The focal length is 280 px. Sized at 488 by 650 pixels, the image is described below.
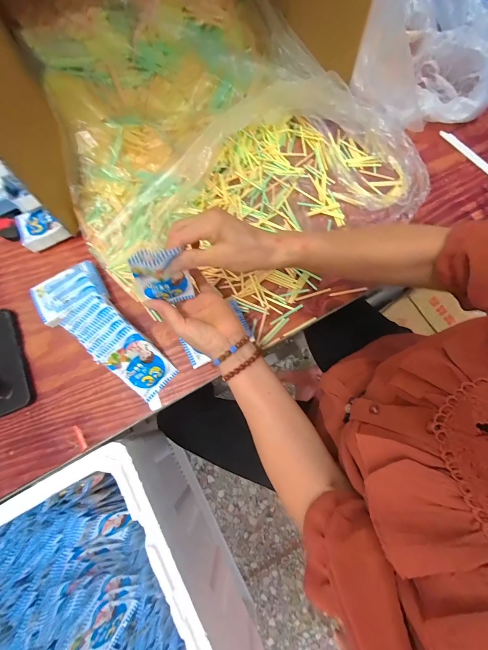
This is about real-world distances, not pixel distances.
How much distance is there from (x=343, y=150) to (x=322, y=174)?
0.247 feet

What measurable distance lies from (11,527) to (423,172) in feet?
2.652

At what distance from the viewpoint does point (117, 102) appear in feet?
1.458

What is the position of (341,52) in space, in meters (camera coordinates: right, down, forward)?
(0.167, -0.467, 0.479)

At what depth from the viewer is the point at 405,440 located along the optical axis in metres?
0.234

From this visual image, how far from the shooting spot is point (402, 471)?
0.200 meters

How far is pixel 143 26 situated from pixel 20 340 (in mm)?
534

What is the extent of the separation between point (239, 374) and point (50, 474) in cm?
32.3

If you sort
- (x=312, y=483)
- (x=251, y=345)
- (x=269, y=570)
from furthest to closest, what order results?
(x=269, y=570), (x=251, y=345), (x=312, y=483)

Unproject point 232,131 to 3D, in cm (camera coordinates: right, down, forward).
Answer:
(-2.0, -35.2, 50.9)

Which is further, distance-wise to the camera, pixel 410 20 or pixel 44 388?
pixel 410 20

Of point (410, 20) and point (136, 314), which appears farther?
point (410, 20)

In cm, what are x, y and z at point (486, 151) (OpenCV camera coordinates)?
(46.9, -33.6, 54.3)

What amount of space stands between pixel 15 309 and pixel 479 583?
2.045 feet

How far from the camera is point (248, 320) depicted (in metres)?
0.459

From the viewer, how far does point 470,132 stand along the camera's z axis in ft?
1.765

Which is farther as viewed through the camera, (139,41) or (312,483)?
(139,41)

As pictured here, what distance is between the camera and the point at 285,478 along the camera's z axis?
32.8 cm

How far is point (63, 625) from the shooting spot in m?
0.387

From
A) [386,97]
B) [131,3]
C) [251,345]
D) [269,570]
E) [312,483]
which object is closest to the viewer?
[312,483]

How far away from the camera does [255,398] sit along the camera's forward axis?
0.341m

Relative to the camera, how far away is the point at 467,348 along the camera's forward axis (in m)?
0.227

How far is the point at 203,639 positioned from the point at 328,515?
0.870 ft
